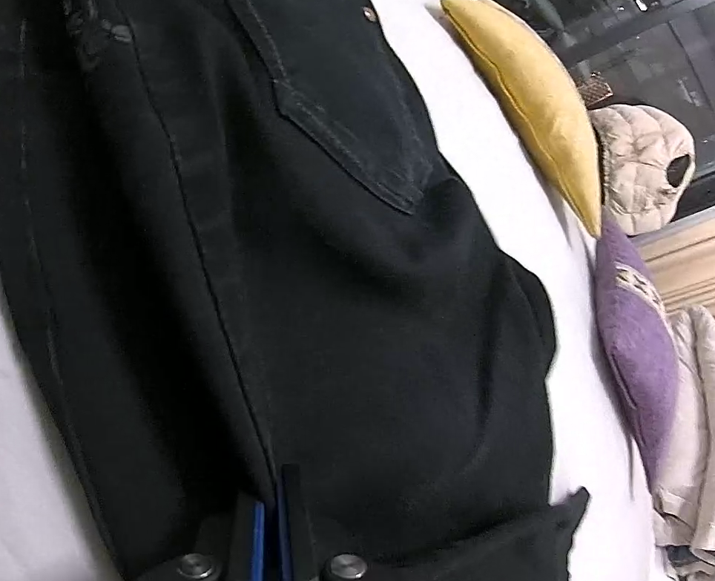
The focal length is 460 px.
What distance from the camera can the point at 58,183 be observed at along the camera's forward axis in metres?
0.095

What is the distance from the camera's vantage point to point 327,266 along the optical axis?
5.81 inches

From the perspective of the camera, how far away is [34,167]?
9.2 centimetres

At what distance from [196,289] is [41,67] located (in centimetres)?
8.4

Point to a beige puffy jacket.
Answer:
[644, 163]

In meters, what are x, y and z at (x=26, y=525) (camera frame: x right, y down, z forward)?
(-0.067, 0.048, 0.067)

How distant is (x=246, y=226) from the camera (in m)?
0.135

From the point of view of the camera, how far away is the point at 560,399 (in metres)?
0.382

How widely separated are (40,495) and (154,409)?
3.4cm

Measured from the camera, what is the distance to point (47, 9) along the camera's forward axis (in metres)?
0.101

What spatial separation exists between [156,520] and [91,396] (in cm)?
3.3

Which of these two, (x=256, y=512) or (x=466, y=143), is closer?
(x=256, y=512)

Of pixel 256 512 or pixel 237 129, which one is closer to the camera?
pixel 256 512

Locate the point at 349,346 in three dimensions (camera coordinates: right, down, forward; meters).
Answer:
(-0.002, 0.018, 0.146)

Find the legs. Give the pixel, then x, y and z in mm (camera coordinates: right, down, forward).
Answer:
[303,289], at (-17, 0, 142)

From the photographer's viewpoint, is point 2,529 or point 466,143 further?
point 466,143

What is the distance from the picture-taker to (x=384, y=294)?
162 mm

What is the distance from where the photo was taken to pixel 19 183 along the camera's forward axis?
89 millimetres

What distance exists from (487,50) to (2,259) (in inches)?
25.03
